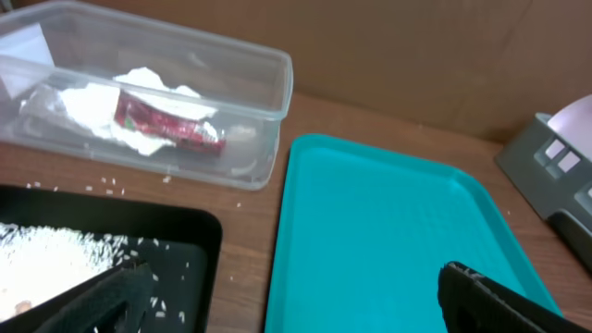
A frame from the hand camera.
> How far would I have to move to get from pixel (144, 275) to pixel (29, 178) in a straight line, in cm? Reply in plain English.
approx 30.6 centimetres
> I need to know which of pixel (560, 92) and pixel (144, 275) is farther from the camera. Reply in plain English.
Pixel (560, 92) is further.
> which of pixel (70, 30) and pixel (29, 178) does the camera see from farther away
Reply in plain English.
I'd go with pixel (70, 30).
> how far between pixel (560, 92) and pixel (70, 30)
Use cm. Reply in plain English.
Approximately 82.8 centimetres.
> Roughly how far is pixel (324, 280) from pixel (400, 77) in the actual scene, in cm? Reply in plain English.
About 42.6 centimetres.
